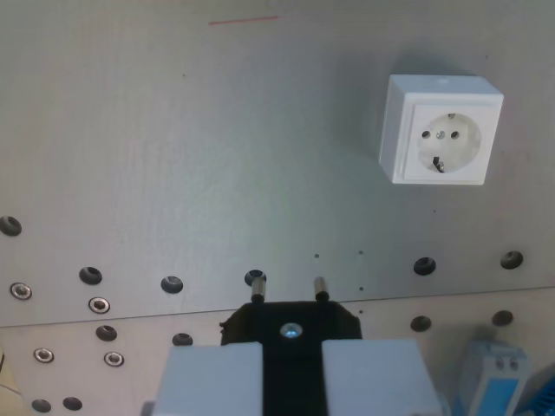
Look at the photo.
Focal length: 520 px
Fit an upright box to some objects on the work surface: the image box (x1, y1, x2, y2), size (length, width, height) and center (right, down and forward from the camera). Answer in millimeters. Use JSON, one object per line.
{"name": "white power socket", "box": [379, 75, 504, 185], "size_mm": [63, 61, 52], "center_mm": [105, -55, 354]}

